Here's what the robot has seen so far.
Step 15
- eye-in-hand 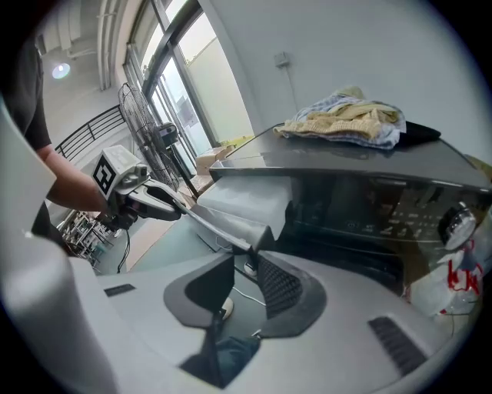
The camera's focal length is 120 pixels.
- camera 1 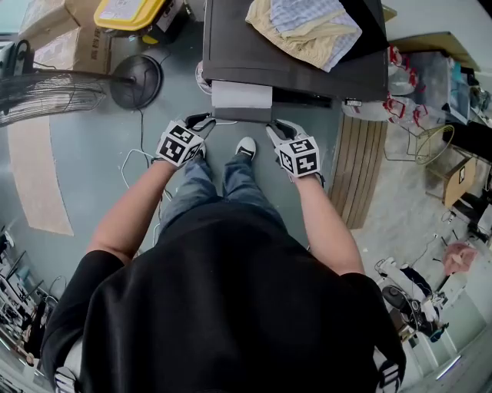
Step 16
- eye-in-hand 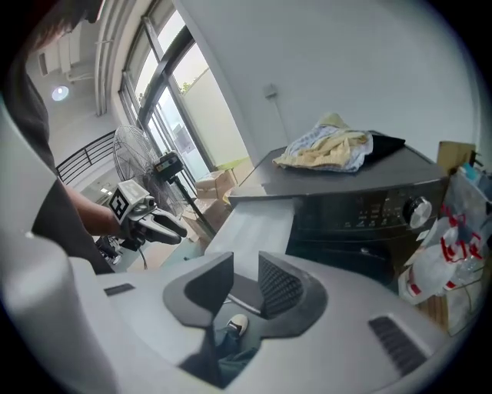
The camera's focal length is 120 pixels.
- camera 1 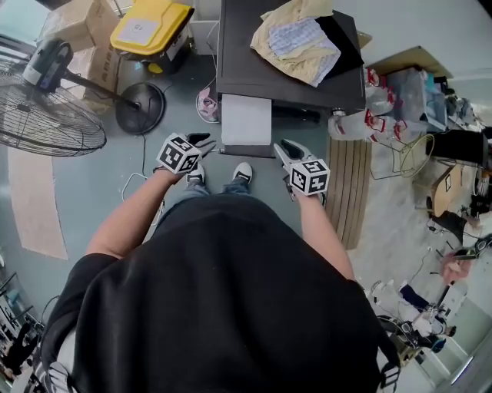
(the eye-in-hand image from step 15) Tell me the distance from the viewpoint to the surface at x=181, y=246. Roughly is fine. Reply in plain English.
The distance between the lens and the surface at x=181, y=246 is 1206 mm.

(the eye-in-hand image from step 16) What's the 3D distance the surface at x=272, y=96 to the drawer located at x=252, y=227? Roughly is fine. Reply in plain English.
A string stretched from the surface at x=272, y=96 to the drawer located at x=252, y=227 would measure 849 mm.

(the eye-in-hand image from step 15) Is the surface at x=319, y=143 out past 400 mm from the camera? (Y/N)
N

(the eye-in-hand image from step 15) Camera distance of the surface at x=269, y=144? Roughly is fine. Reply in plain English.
Relative to the camera, the surface at x=269, y=144 sits at a depth of 256 mm.

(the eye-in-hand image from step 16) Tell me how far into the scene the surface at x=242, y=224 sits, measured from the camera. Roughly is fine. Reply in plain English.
Looking through the camera, the surface at x=242, y=224 is about 280 mm away.

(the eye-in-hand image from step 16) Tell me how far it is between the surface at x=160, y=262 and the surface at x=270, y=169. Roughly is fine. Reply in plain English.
From the surface at x=160, y=262 to the surface at x=270, y=169 it is 1938 mm.

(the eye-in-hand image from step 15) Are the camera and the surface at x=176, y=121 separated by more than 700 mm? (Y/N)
Y

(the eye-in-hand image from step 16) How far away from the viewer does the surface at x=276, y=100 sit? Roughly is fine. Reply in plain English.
The surface at x=276, y=100 sits 636 mm from the camera.

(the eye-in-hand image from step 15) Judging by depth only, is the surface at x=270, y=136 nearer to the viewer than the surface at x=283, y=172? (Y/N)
N

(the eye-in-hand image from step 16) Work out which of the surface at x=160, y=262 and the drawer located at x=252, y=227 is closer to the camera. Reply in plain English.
Looking at the surface at x=160, y=262 and the drawer located at x=252, y=227, the camera sits closer to the drawer located at x=252, y=227.

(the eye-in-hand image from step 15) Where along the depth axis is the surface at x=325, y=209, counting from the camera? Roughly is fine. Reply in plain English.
Along the camera's viewing axis, the surface at x=325, y=209 is 139 mm out.

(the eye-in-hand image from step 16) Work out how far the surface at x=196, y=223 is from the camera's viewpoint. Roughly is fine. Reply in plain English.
The surface at x=196, y=223 sits 1142 mm from the camera.

